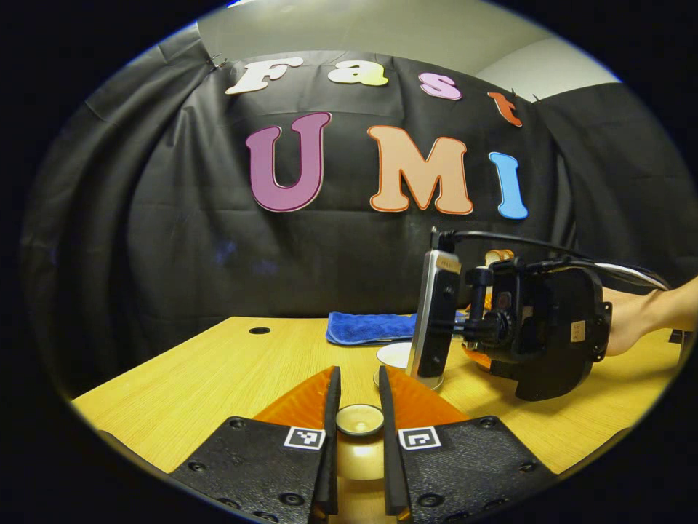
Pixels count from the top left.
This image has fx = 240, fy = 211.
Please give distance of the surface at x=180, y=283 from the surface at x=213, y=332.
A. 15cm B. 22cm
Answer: B. 22cm
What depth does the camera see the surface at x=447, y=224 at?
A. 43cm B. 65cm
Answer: B. 65cm
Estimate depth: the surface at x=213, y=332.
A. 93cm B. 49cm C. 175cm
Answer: B. 49cm
